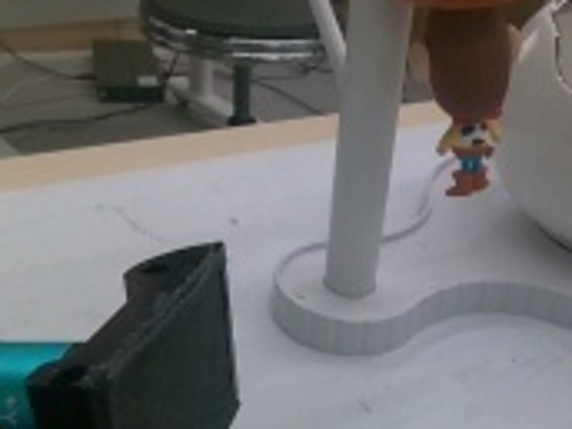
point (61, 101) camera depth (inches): 80.5
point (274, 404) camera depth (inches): 9.3
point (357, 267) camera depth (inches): 10.5
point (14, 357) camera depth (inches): 3.3
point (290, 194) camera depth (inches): 14.5
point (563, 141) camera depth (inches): 10.5
